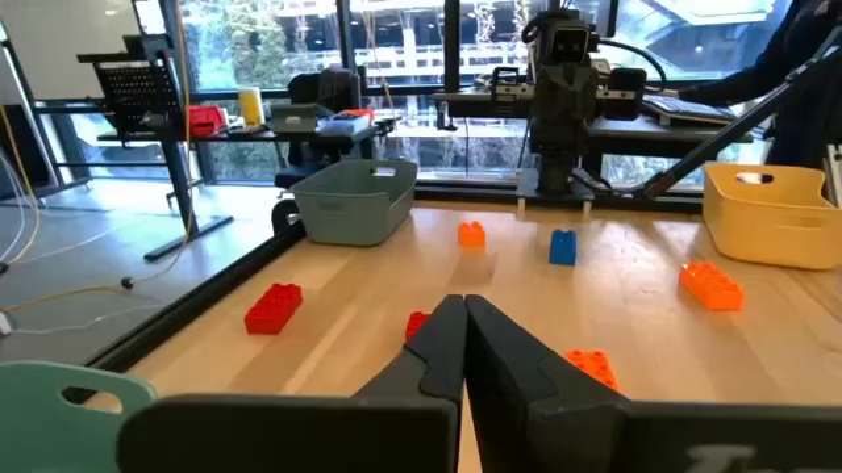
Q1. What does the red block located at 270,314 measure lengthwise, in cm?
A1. 6.8 cm

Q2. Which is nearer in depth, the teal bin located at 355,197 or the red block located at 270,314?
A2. the red block

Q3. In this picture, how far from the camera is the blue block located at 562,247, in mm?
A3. 525 mm

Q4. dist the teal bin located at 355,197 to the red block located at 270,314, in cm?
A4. 21.1 cm

